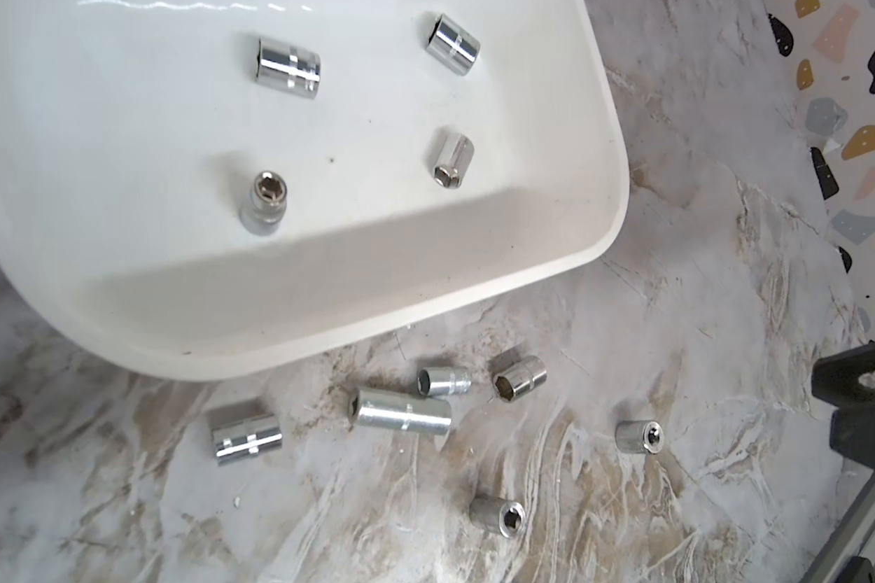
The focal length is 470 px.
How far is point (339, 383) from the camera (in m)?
0.219
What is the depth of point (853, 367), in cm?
19.0
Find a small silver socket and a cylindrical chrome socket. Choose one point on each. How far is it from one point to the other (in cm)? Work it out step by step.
Small silver socket: pixel (440, 381), depth ≈ 22.9 cm
Cylindrical chrome socket: pixel (389, 409), depth ≈ 21.4 cm
Difference in the image plane ≈ 2.6 cm
Depth difference = 22.9 - 21.4 = 1.5 cm
Total distance = √(difference in the image plane² + depth difference²) = √(2.6² + 1.5²) = 3.0 cm
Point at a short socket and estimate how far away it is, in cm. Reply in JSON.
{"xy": [459, 150], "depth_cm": 24.3}
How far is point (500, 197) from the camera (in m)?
0.272
